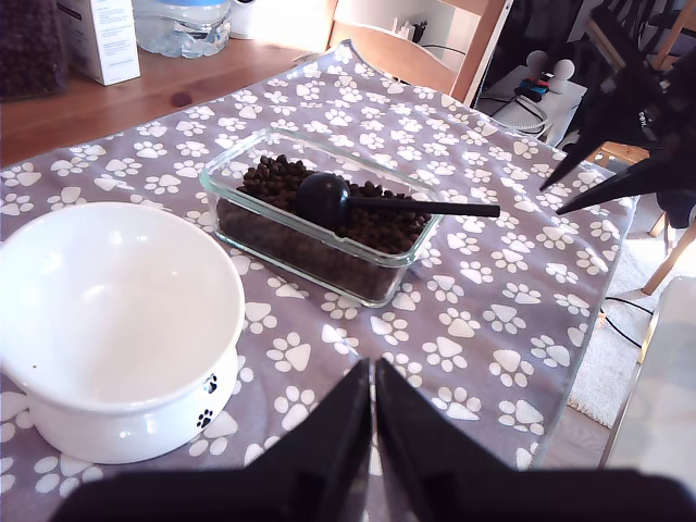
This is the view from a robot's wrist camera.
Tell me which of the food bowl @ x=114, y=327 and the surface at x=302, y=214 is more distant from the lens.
The surface at x=302, y=214.

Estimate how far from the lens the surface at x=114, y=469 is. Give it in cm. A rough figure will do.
27 cm.

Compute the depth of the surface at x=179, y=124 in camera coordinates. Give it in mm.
556 mm.

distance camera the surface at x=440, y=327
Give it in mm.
388 mm.

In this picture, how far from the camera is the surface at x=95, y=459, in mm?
267 mm.

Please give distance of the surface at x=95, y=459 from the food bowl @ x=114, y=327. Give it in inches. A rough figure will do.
3 in.

